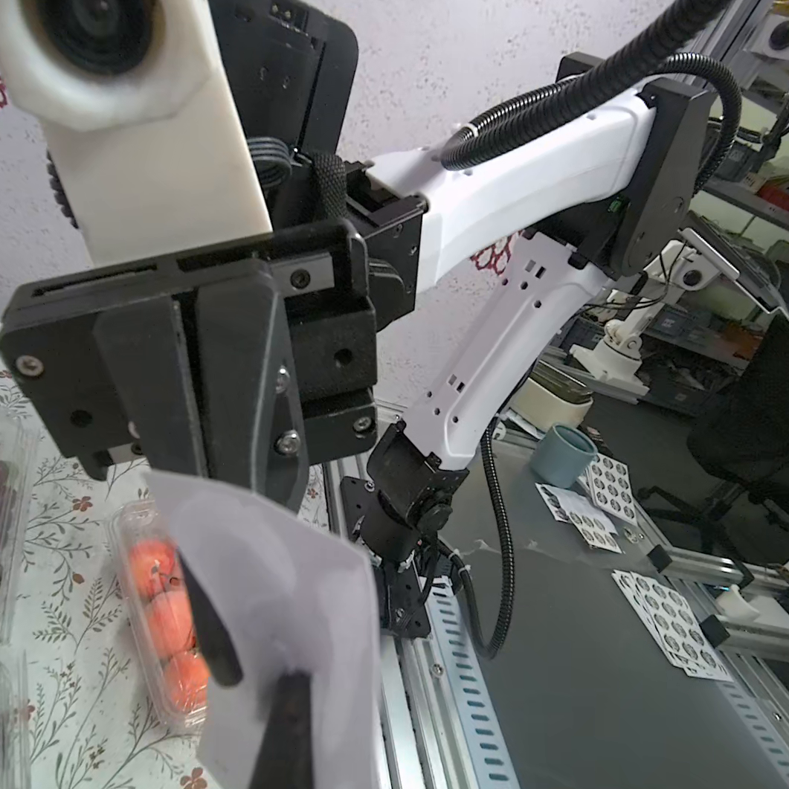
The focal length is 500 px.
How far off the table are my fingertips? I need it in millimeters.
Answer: ~292 millimeters
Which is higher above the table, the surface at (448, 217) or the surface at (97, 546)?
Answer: The surface at (448, 217)
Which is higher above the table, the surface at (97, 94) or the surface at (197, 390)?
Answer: The surface at (97, 94)
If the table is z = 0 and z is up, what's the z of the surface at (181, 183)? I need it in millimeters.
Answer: ~348 millimeters
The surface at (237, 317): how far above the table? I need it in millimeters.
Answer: ~331 millimeters
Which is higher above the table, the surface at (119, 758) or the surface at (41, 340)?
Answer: The surface at (41, 340)
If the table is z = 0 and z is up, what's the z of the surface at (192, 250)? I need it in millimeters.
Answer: ~333 millimeters
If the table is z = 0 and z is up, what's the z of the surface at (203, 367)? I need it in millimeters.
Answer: ~321 millimeters
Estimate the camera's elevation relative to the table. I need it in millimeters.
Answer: ~382 millimeters
